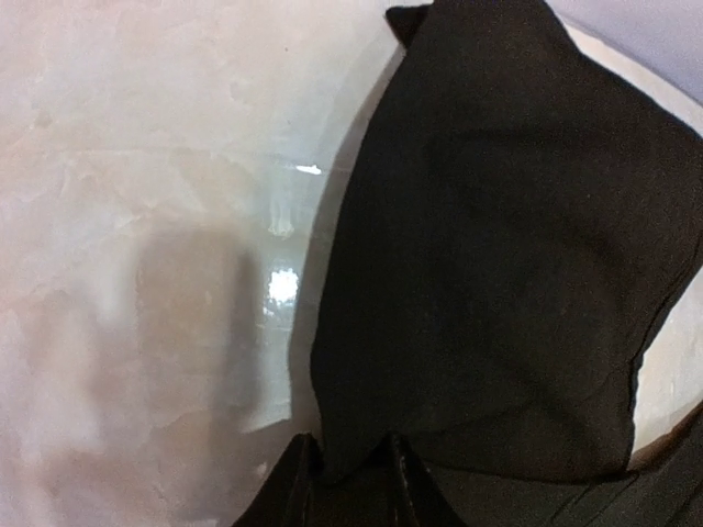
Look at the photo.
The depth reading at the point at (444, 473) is 12cm.
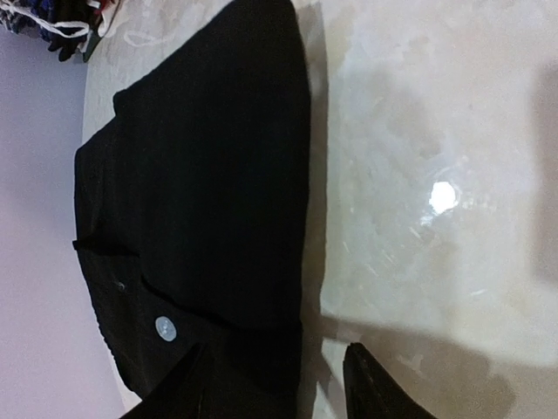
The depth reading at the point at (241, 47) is 9cm.
